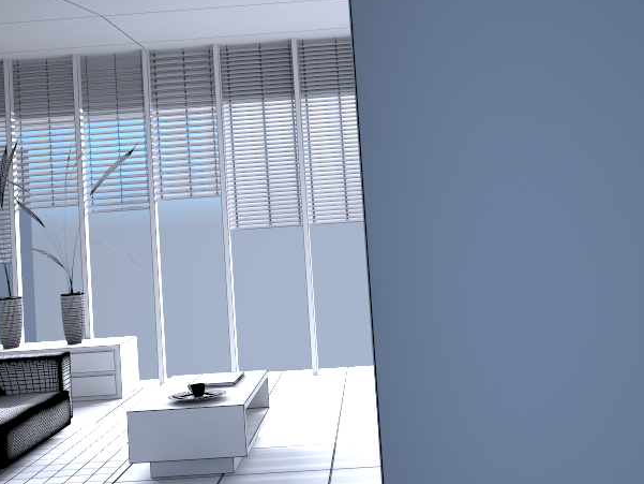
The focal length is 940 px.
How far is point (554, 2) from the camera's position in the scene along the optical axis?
2.31 meters

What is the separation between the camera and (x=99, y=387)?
8.08 m

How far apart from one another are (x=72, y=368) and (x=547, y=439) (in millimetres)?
6349

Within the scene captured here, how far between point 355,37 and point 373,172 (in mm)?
343

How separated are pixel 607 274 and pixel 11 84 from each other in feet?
24.6

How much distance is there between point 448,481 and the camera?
92.5 inches

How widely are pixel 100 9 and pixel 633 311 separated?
220 inches

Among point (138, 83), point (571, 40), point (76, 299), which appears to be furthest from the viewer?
point (138, 83)

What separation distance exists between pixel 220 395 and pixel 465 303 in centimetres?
334

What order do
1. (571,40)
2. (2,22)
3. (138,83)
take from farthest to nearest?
(138,83) → (2,22) → (571,40)

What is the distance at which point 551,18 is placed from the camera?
2309mm

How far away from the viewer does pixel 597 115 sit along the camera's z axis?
7.58ft

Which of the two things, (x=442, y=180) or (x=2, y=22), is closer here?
(x=442, y=180)

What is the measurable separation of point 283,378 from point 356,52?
21.2ft

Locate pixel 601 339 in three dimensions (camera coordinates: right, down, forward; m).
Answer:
(0.68, 0.24, 2.32)

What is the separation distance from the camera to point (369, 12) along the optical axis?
233 centimetres

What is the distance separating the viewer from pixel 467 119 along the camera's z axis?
2327 mm

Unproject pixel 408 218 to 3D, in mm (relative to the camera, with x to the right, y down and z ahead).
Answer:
(215, -59, 2339)

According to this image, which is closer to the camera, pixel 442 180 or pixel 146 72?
pixel 442 180

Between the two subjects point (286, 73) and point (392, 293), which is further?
point (286, 73)

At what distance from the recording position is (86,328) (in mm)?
8678

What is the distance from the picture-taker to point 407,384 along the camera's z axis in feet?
7.71

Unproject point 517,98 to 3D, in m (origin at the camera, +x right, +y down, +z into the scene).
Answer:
(0.49, -0.36, 2.32)
